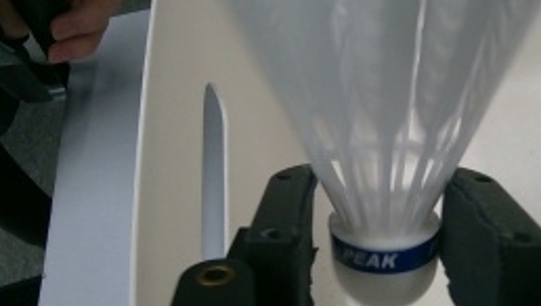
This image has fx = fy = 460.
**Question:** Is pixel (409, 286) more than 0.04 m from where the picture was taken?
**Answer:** Yes

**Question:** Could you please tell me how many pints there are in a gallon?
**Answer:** Eight pints

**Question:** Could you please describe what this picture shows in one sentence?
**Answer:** A black gripper is holding a white shuttlecock over a pale surface with a long slot in it, and part of a person's hand is visible in the top left corner.

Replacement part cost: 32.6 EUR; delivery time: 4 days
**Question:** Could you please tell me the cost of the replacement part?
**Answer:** The replacement part costs 32.6 EUR.

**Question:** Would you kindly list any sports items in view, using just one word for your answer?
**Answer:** Shuttlecock

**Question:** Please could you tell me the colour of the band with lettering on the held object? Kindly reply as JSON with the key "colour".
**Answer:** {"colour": "blue"}

